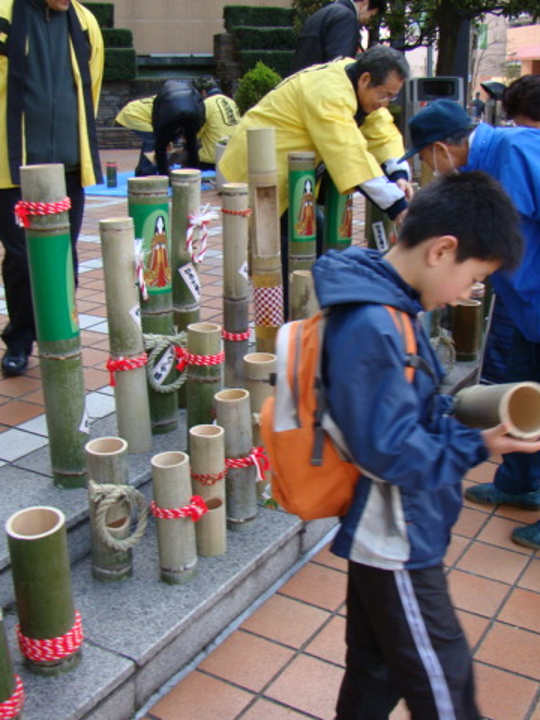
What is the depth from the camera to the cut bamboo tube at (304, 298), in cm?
346.1
